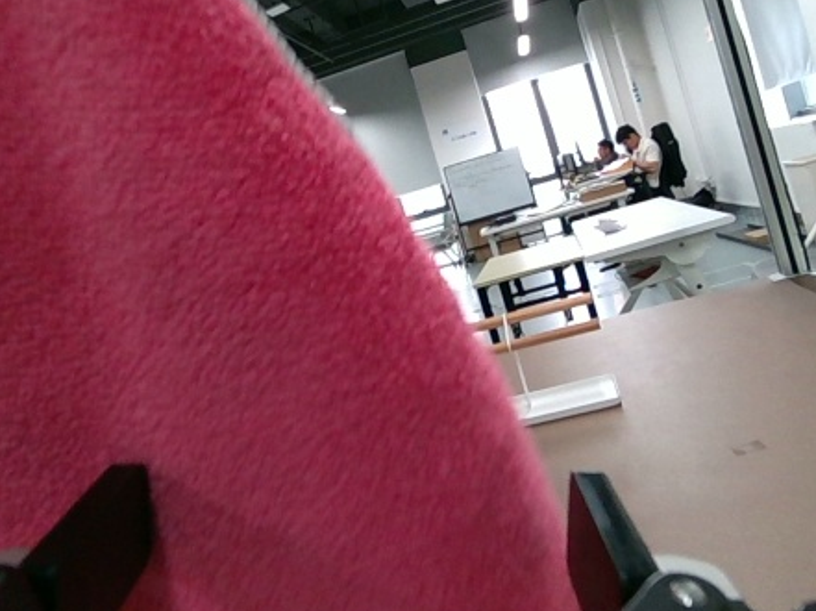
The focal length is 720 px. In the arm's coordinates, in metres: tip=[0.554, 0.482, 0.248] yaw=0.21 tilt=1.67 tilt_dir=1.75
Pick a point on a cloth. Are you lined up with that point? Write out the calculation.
Cloth: at (184, 295)
Where the gripper would land, going straight down: below the picture
Error right in the picture ≈ -0.021 m
Error up in the picture ≈ -0.019 m (measured in the arm's xy plane; from this camera angle, the point appears above the landing spot)
Picture right, in the arm's axes = (cos(yaw), sin(yaw)) = (cos(0.21), sin(0.21)) = (0.978, 0.208)
Picture up, in the arm's axes = (-sin(yaw), cos(yaw)) = (-0.208, 0.978)
Move = error right · picture right + error up · picture up = -0.021 · (0.978, 0.208) + (-0.019) · (-0.208, 0.978) = (-0.017, -0.023) m
Target = tip + move = (0.554, 0.482) + (-0.017, -0.023) = (0.537, 0.459) m
Distance to move = √((-0.017)² + (-0.023)²) = 0.029 m
Lined up (within 0.02 m)? 0.029 ≥ 0.02, so no
